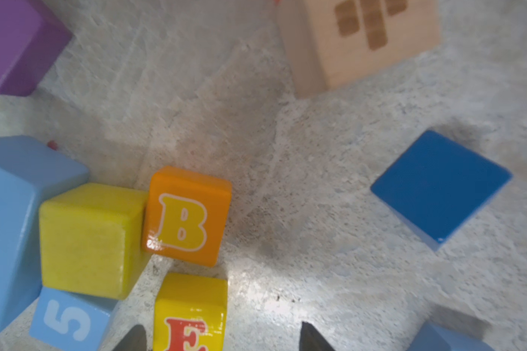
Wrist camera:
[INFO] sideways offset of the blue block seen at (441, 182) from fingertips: 3.0 inches to the right
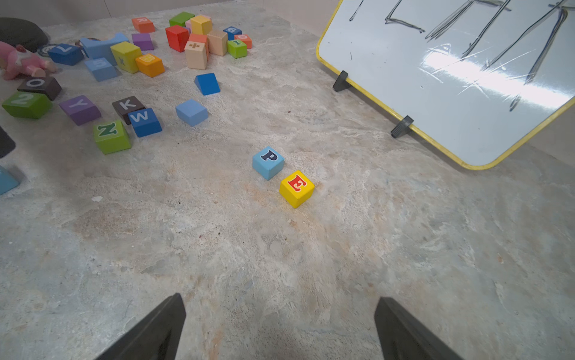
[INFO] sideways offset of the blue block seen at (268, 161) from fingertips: 0.6 inches to the left
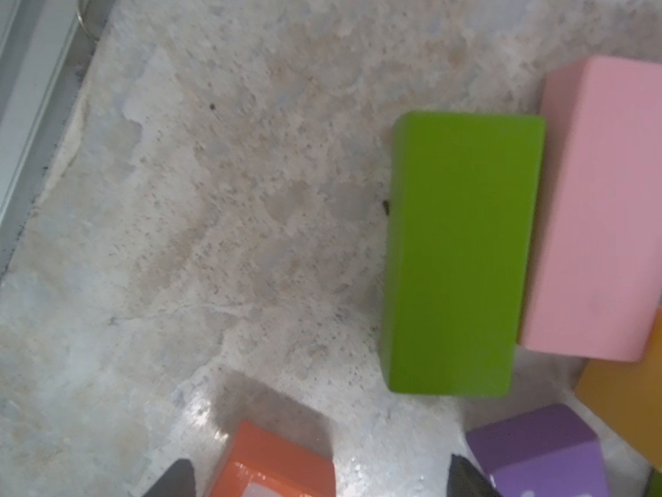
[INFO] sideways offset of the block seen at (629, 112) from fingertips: 2.5 inches to the right
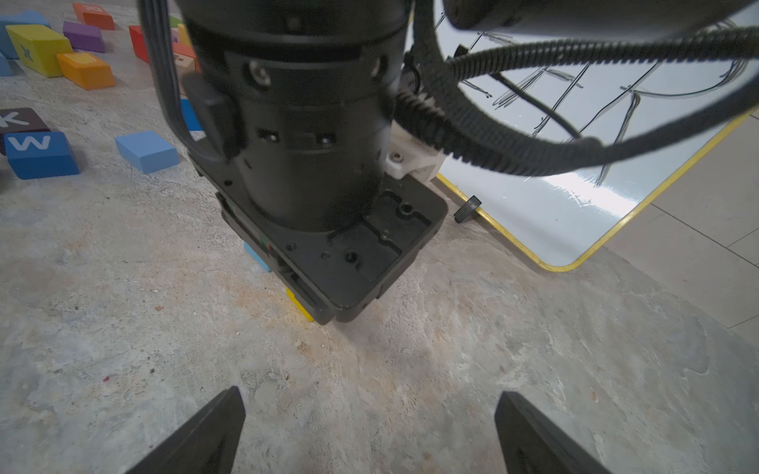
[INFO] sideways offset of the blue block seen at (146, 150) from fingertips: 7.3 inches to the left
